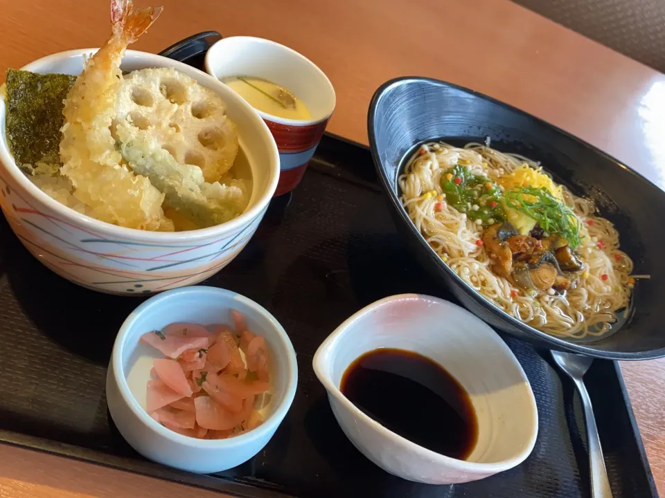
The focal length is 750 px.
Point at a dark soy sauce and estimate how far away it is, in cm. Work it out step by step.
Position in the image: (413, 400)
Edge pixels: (351, 363), (477, 438)
Span in the image = sqrt((477 - 351)^2 + (438 - 363)^2) = 147 px
Physical span: about 7.3 cm
Distance = focal length * physical span / span in the image = 750 * 7.3 / 147 = 37.2 cm
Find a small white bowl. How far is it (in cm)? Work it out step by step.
Position in the image: (459, 360)
Edge pixels: (339, 327), (532, 447)
Span in the image = sqrt((532 - 339)^2 + (447 - 327)^2) = 227 px
Physical span: about 11.2 cm
Distance = focal length * physical span / span in the image = 750 * 11.2 / 227 = 37.0 cm
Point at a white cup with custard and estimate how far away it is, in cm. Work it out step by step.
Position in the image: (278, 97)
Edge pixels: (238, 37), (314, 151)
Span in the image = sqrt((314 - 238)^2 + (151 - 37)^2) = 137 px
Physical span: about 8.1 cm
Distance = focal length * physical span / span in the image = 750 * 8.1 / 137 = 44.3 cm
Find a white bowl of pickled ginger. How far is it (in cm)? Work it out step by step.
Position in the image: (200, 379)
Edge pixels: (110, 412), (291, 344)
Span in the image = sqrt((291 - 110)^2 + (412 - 344)^2) = 193 px
Physical span: about 8.6 cm
Distance = focal length * physical span / span in the image = 750 * 8.6 / 193 = 33.4 cm
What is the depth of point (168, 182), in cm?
33.1
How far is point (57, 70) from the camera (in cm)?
33.8
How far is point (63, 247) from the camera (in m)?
0.31
